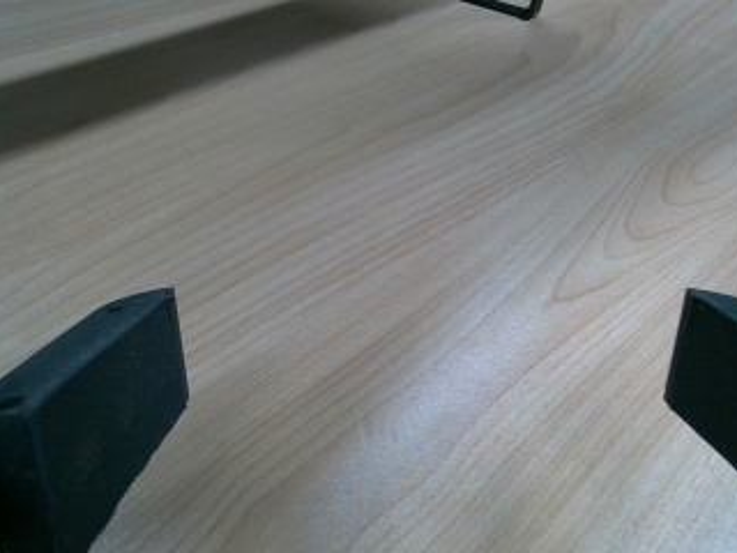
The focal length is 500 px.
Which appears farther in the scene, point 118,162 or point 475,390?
point 118,162

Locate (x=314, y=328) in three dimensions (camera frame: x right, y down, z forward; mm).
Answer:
(-18, 17, 164)

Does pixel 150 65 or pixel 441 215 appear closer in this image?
pixel 441 215

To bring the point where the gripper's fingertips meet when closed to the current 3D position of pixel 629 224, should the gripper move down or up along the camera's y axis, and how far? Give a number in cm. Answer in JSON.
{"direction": "up", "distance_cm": 2.8}

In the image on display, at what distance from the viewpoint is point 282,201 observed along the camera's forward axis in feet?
0.69

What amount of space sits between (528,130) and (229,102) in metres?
0.16

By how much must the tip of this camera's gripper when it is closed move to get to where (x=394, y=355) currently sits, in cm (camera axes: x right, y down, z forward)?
(-0.2, 1.7, 4.2)

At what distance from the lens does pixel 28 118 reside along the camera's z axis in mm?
255

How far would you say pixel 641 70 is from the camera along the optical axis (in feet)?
0.95

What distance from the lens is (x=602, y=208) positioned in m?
0.20

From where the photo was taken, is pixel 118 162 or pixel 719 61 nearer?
pixel 118 162

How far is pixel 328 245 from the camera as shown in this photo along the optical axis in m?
0.19

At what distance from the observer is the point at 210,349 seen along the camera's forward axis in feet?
0.52

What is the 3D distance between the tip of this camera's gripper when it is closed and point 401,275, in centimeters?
6.6

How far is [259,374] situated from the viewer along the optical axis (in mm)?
152

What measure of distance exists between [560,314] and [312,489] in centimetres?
9.7

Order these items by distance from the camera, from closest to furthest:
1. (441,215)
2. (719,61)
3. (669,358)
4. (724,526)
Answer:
(724,526)
(669,358)
(441,215)
(719,61)

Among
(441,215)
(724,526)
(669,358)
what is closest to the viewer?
(724,526)

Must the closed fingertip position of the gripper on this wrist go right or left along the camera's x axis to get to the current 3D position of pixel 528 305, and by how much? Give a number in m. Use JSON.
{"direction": "right", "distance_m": 0.044}

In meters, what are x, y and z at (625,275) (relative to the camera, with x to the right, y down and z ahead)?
(0.092, 0.000, 0.178)

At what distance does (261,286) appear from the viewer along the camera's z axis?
0.579 feet

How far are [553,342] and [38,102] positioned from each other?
283 mm

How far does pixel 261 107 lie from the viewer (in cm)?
26.3

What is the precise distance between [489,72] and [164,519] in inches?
10.46

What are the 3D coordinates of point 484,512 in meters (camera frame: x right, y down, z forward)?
(0.029, 0.058, 0.123)

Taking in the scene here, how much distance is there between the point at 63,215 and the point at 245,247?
0.08m

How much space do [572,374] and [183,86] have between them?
0.25 meters
